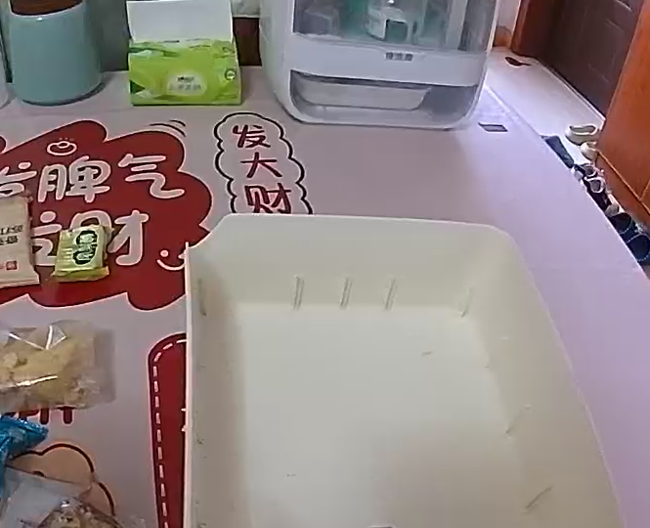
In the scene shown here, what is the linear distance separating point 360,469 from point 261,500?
0.069 metres

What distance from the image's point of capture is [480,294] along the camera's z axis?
0.468 meters

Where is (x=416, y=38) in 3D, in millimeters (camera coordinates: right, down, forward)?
(112, -247, 625)

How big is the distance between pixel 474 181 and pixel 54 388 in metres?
0.488

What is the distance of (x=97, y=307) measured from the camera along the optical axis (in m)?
0.432

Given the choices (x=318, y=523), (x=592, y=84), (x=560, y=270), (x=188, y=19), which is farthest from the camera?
(x=592, y=84)

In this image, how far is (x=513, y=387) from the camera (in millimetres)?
416

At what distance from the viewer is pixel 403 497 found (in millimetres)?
361

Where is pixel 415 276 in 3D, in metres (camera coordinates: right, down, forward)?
(0.070, 0.008, 0.457)

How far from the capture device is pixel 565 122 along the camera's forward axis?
2584 millimetres

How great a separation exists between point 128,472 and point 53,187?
320 millimetres

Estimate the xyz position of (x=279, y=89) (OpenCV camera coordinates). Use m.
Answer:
(-0.044, -0.200, 0.667)

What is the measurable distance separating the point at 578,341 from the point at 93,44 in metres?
0.612

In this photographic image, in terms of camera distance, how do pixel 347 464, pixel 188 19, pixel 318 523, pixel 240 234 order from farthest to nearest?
pixel 188 19, pixel 240 234, pixel 347 464, pixel 318 523

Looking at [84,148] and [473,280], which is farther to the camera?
[84,148]

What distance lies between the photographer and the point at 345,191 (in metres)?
0.591

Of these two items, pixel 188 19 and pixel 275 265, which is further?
pixel 188 19

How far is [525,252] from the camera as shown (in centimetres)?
57.5

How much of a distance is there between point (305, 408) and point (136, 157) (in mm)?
333

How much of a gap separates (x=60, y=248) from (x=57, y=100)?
291 mm

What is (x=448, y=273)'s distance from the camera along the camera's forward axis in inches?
18.11

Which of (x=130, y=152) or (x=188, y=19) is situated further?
(x=188, y=19)

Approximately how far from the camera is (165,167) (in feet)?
1.895
